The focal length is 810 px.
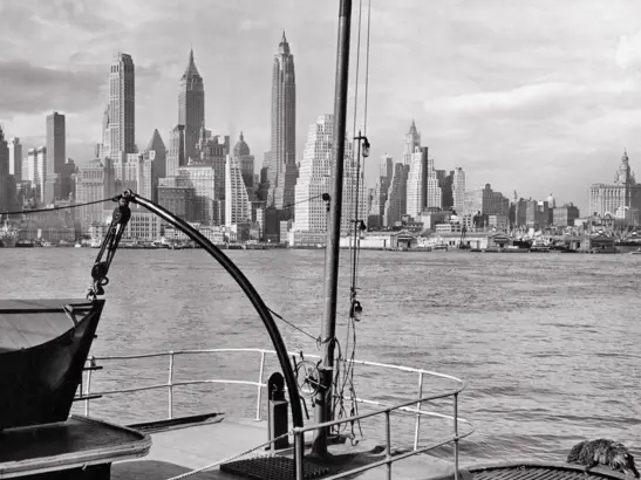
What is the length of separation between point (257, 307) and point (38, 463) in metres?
3.90

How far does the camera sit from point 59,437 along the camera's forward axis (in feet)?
28.1

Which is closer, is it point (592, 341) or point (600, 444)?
point (600, 444)

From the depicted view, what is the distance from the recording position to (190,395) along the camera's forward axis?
3612 cm

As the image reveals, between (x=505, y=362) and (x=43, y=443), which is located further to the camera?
(x=505, y=362)

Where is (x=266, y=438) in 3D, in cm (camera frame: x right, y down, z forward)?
(-83, 307, 1242)

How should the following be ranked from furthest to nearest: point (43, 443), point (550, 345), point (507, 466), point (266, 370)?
point (550, 345)
point (266, 370)
point (507, 466)
point (43, 443)

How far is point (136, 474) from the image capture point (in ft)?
34.5

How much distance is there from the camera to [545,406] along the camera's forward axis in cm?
3485

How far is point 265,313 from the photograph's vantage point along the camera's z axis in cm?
1089

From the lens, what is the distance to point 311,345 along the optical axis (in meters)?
50.8

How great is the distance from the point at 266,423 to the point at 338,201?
4.05 meters

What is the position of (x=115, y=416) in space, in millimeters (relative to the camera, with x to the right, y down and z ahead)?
(-8221, 7071, 32256)

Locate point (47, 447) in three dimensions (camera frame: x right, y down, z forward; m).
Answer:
(-2.79, 2.13, 8.22)

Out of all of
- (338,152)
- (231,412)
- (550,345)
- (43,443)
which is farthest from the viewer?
(550,345)

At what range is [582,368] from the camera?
45.2 meters

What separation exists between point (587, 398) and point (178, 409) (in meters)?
18.5

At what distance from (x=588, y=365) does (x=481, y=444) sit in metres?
20.3

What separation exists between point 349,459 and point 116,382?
3025 cm

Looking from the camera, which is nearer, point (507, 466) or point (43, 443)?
point (43, 443)

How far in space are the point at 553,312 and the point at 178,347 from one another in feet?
128

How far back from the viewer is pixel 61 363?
28.3 feet

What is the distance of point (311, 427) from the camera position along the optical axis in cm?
810
